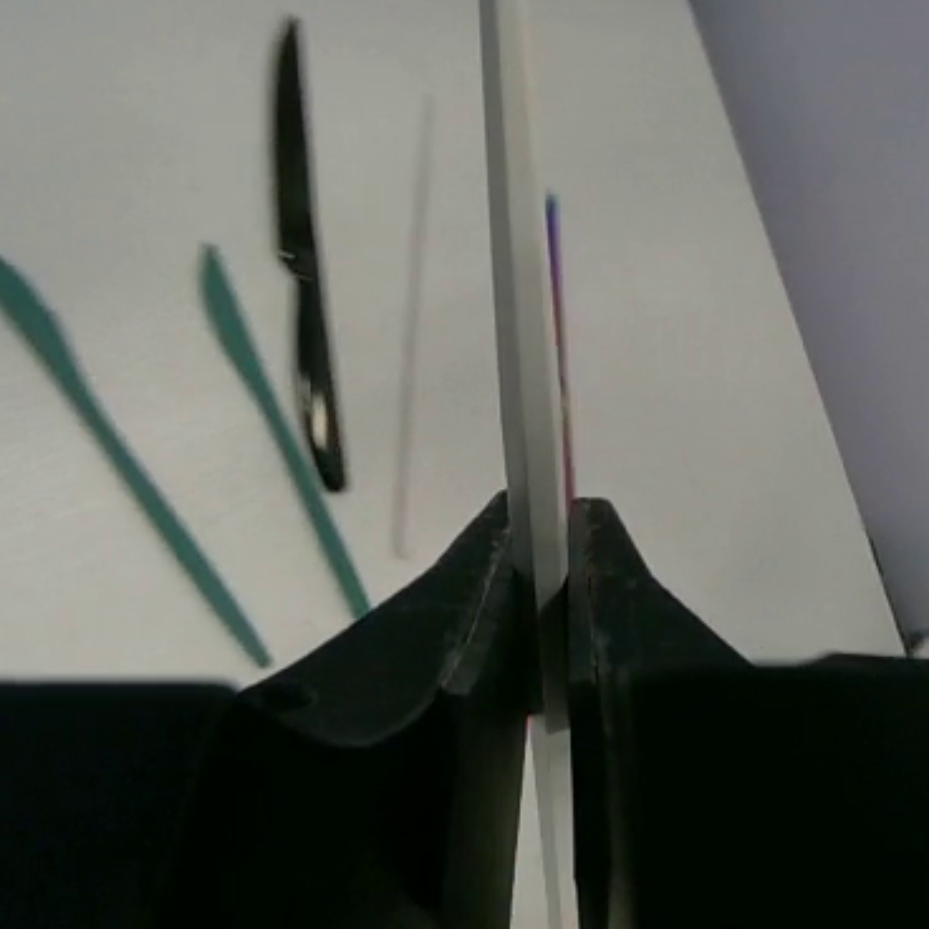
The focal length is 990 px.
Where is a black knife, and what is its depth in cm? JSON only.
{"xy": [294, 177], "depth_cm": 42.9}
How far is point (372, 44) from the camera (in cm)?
47.5
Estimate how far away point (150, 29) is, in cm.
39.4
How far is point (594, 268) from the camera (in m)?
0.562
